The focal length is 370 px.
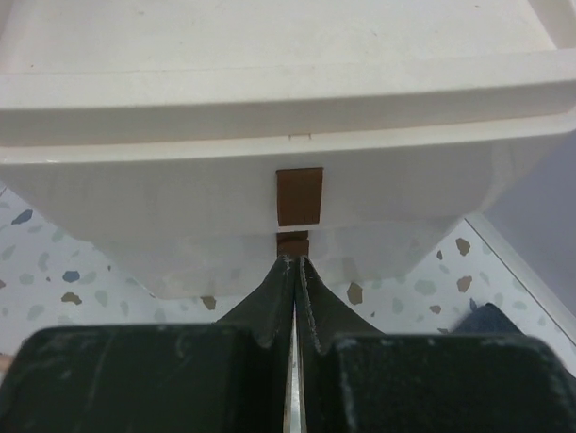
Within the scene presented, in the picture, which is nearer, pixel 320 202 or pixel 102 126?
pixel 102 126

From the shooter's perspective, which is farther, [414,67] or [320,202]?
[320,202]

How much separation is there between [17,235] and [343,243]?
1.076ft

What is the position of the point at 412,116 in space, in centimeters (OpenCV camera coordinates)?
(5.0, -4.0, 14.6)

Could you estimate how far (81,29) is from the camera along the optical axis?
0.520 feet

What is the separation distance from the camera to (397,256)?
304 mm

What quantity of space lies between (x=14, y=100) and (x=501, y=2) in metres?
0.214

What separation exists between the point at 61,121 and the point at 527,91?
0.573ft

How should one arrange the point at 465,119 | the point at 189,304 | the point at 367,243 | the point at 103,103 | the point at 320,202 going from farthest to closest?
1. the point at 189,304
2. the point at 367,243
3. the point at 320,202
4. the point at 465,119
5. the point at 103,103

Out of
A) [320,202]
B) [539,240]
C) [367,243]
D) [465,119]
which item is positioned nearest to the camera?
[465,119]

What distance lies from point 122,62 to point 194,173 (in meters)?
0.052

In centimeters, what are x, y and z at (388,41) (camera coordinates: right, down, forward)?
(4.4, -7.7, 16.1)

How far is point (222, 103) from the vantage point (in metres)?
0.132

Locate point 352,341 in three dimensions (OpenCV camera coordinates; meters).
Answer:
(0.006, 0.011, 0.033)

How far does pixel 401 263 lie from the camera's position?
1.059ft

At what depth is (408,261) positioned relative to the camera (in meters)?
0.322

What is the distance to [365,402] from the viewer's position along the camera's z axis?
1.16 inches

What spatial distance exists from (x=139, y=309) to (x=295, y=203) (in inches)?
9.35

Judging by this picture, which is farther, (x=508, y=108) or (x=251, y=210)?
(x=251, y=210)

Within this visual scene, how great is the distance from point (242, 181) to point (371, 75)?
0.069m

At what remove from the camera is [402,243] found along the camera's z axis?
0.917 ft

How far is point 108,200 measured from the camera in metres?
0.172

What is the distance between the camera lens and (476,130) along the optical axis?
15.5 centimetres
